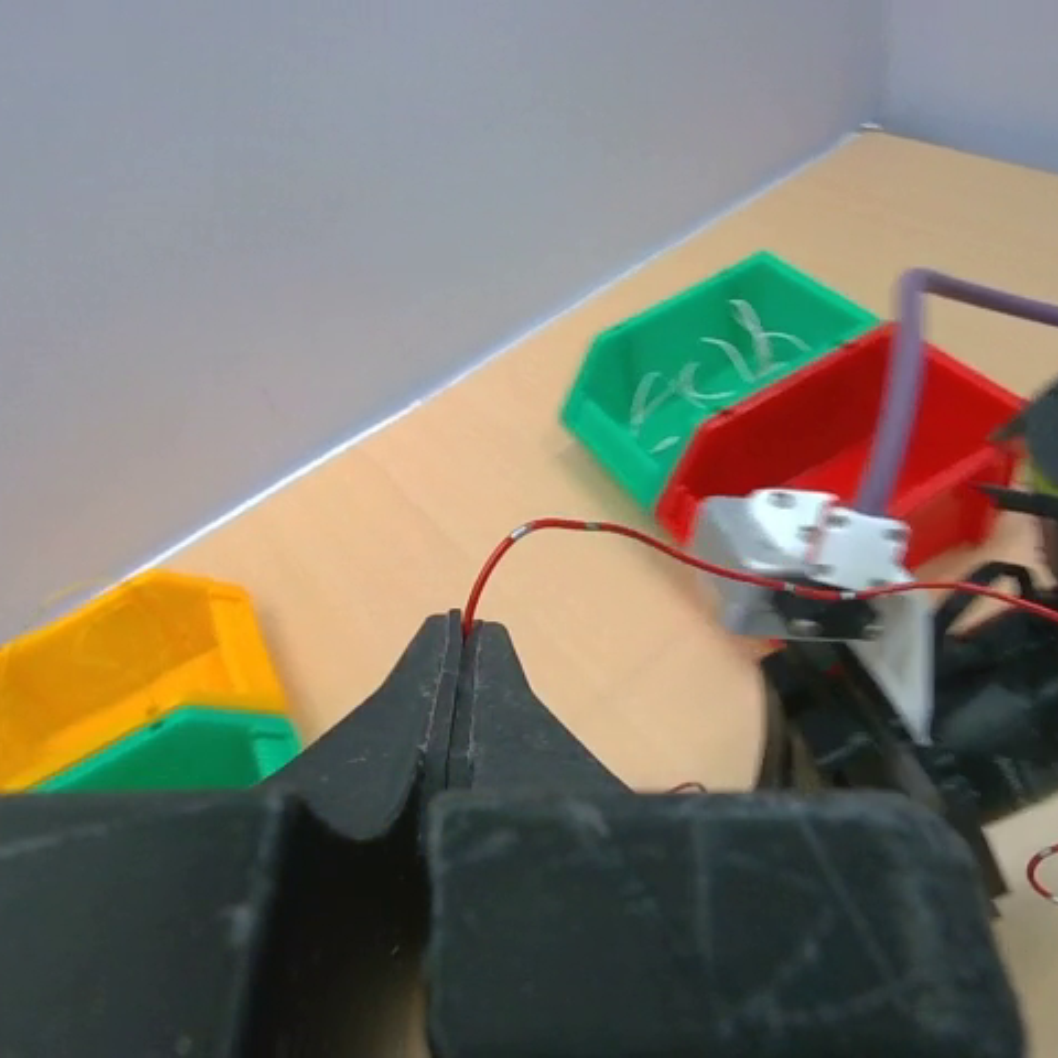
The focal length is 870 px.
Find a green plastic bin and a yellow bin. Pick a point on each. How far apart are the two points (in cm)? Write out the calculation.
Green plastic bin: at (660, 373), depth ≈ 61.1 cm
Yellow bin: at (170, 640), depth ≈ 55.8 cm
Difference in the image plane ≈ 37.5 cm
Depth difference = 61.1 - 55.8 = 5.3 cm
Total distance = √(difference in the image plane² + depth difference²) = √(37.5² + 5.3²) = 37.9 cm
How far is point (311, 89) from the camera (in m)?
0.553
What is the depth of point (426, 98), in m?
0.596
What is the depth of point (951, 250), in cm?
67.8
